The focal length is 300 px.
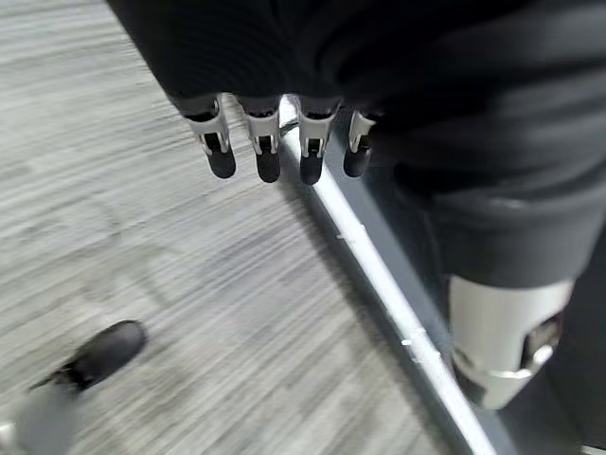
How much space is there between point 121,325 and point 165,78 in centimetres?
53.9

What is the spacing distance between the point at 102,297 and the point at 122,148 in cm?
28.8

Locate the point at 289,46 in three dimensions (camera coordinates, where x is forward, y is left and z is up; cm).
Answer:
(6.1, 0.4, 4.1)

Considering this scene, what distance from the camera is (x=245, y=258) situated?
640mm

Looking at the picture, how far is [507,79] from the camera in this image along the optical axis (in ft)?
0.125

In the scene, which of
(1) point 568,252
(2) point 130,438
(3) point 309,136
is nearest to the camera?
(1) point 568,252

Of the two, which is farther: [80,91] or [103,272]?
[80,91]

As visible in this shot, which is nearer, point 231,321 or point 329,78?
point 329,78

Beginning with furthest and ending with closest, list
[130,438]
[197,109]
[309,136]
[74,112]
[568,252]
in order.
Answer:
[74,112]
[130,438]
[309,136]
[197,109]
[568,252]

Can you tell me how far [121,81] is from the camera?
0.610 metres

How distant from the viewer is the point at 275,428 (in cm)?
58.6

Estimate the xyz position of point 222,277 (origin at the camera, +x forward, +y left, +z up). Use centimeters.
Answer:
(60.7, 17.6, -6.6)

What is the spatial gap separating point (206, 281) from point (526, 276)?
596mm

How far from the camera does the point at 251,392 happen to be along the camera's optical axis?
0.581 m

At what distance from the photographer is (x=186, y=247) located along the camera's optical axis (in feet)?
1.931

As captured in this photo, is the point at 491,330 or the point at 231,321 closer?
the point at 491,330

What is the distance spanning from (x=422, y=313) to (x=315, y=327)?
236 mm

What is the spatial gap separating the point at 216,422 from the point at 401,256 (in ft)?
1.590

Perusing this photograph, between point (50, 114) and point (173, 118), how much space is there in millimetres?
210

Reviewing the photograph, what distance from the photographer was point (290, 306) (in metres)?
0.660

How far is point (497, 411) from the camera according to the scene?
2.164 feet

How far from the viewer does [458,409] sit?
2.007 feet

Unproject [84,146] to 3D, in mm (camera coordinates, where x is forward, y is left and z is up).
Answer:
(551, 417, 184)
